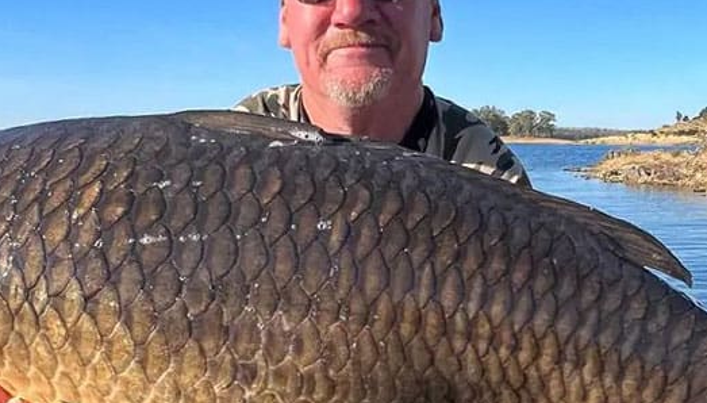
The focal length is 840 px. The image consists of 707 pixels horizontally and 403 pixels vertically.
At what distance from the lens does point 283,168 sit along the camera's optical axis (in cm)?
198

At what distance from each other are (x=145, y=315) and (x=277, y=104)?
5.68 ft

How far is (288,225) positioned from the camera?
1902 mm

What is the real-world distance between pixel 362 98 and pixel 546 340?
1426 mm

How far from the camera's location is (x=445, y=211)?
197 centimetres

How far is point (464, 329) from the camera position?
6.15 feet

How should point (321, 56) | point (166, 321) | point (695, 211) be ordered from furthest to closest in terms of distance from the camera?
point (695, 211)
point (321, 56)
point (166, 321)

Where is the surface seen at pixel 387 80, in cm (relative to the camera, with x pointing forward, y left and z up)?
(309, -12, 44)

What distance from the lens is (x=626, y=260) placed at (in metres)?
2.03

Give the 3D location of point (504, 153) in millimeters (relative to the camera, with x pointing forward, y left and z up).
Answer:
(3310, -597, 187)

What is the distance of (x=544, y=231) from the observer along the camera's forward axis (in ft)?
6.57

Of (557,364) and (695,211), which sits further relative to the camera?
(695,211)

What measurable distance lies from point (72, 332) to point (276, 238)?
50 cm

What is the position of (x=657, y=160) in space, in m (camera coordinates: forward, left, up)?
(46.78, -17.01, 2.29)

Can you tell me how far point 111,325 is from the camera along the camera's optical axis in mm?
1855

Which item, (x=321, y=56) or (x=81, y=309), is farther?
(x=321, y=56)

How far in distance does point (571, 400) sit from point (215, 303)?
2.75 feet

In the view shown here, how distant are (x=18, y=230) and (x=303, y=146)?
688 mm

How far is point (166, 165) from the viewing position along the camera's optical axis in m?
1.98

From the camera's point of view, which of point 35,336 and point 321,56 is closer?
point 35,336

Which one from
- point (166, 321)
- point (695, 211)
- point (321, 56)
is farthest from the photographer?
point (695, 211)

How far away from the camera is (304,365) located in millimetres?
1841

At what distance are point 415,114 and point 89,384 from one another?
183 centimetres
